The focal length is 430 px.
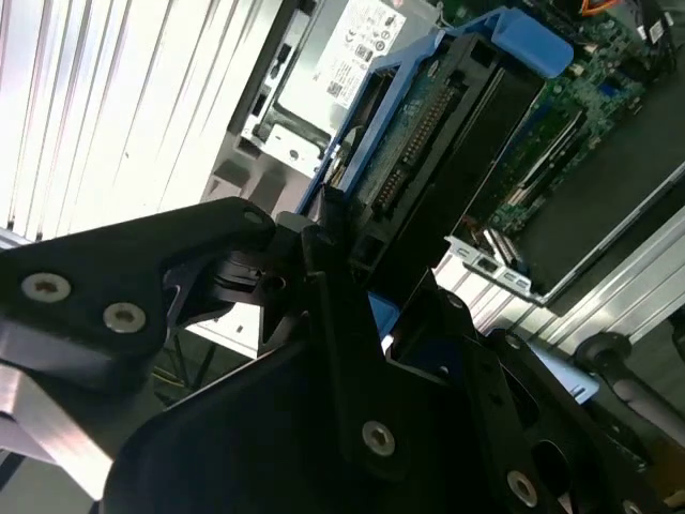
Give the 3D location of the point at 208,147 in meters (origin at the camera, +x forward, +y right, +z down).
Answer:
(0.528, -0.166, -0.133)

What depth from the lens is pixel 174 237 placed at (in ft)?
0.301

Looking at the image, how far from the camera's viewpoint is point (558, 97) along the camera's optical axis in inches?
18.08

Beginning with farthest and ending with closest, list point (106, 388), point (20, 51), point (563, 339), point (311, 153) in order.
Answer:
point (563, 339)
point (20, 51)
point (311, 153)
point (106, 388)

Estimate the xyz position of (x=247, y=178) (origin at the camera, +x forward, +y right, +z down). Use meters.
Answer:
(0.526, -0.116, -0.094)

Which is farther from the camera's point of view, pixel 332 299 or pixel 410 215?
pixel 410 215

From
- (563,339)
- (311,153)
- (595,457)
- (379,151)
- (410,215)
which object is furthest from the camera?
(563,339)

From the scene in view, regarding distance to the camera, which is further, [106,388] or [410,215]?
[410,215]

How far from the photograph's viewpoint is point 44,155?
543 millimetres

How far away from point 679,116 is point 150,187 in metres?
0.590

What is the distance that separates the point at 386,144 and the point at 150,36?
1.454 ft

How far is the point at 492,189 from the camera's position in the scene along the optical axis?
47.7cm

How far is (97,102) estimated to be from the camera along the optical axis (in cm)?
50.4

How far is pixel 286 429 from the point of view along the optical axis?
69 millimetres

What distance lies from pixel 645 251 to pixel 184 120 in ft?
2.059

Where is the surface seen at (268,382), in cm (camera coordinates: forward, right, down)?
(7.5, -1.3, 2.3)

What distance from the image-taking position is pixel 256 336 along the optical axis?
26.96 inches

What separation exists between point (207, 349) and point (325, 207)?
170.1 cm

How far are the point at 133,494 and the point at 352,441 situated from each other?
1.19 inches

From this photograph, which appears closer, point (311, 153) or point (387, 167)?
point (387, 167)

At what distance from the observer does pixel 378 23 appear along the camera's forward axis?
30.9 cm

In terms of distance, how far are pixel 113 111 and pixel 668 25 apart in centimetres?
58.4

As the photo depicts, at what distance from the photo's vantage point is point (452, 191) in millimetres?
116
